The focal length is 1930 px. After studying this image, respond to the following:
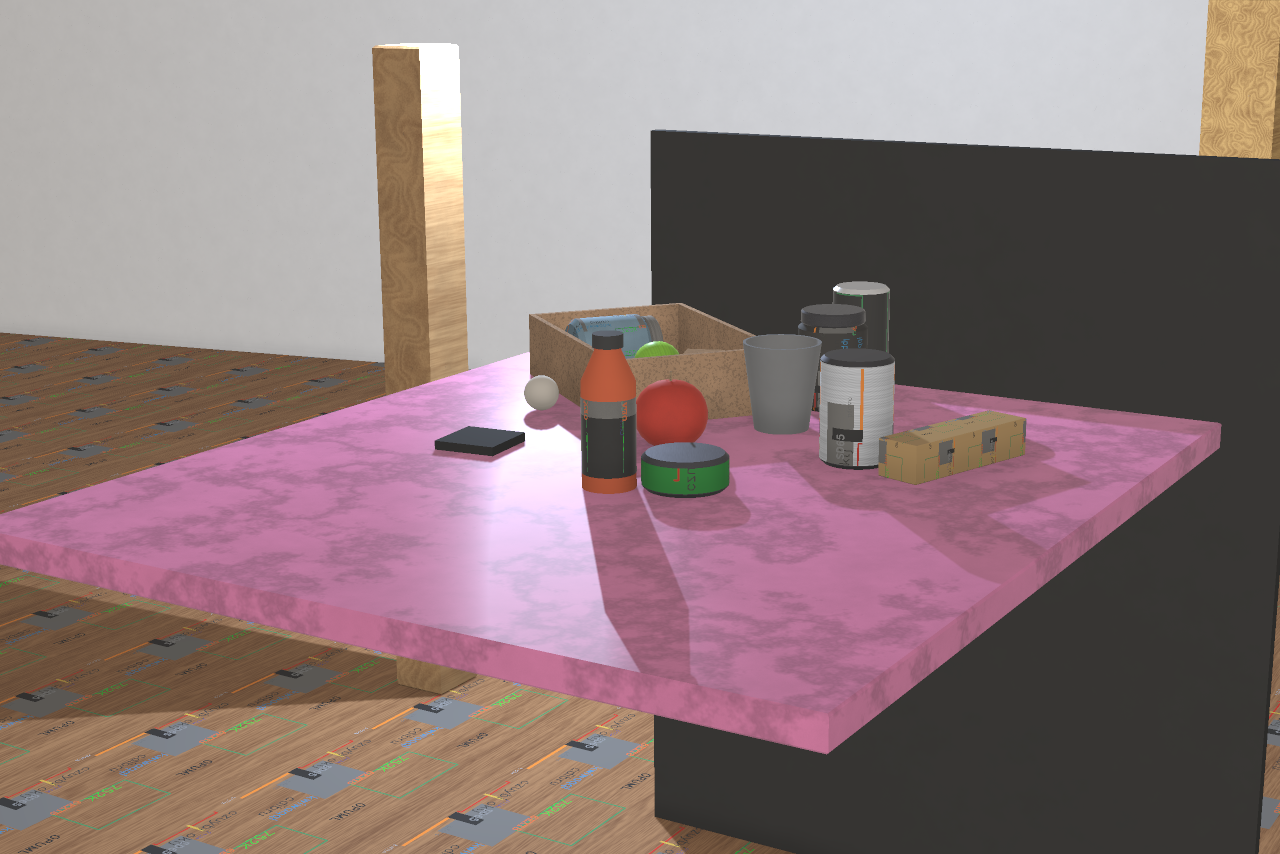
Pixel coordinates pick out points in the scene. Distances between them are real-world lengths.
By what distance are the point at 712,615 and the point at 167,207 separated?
17.239 feet

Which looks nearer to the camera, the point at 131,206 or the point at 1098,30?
the point at 1098,30

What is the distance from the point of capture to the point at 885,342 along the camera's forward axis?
2251mm

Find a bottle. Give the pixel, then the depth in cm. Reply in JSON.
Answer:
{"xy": [608, 418], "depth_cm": 182.7}

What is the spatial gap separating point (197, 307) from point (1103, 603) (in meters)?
4.527

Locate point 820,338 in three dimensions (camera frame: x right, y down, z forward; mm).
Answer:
(200, -98, 2138)

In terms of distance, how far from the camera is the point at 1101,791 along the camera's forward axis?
2.559 meters

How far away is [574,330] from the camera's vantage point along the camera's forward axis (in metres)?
2.275

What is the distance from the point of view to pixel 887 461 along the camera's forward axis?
74.35 inches

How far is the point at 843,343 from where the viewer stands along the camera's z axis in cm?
213.6

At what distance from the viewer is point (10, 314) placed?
6766mm

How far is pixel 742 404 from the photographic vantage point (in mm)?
2144

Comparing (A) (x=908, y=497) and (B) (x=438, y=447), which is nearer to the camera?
(A) (x=908, y=497)

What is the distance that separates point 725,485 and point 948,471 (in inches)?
8.94

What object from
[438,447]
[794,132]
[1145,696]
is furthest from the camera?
[794,132]

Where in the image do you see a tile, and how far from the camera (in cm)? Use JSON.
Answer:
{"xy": [480, 441], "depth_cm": 200.7}

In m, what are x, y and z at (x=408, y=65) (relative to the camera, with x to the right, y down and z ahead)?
(-0.383, -0.599, 3.196)

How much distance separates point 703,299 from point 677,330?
31.6 cm

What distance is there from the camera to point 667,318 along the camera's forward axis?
7.904 feet
